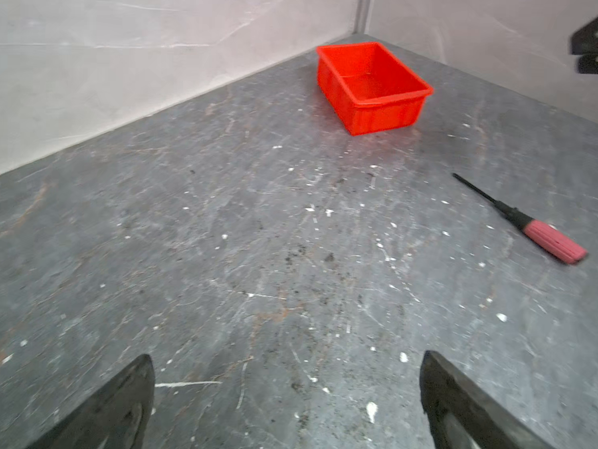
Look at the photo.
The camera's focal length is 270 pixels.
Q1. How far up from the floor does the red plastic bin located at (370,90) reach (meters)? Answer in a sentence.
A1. In this pose, the height of the red plastic bin located at (370,90) is 0.063 metres.

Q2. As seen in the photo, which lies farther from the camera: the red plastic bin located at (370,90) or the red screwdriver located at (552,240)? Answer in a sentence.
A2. Between the red plastic bin located at (370,90) and the red screwdriver located at (552,240), the more distant from the lens is the red plastic bin.

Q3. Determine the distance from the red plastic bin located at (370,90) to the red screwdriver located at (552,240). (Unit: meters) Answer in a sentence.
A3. The red plastic bin located at (370,90) and the red screwdriver located at (552,240) sit about 0.376 metres from each other.

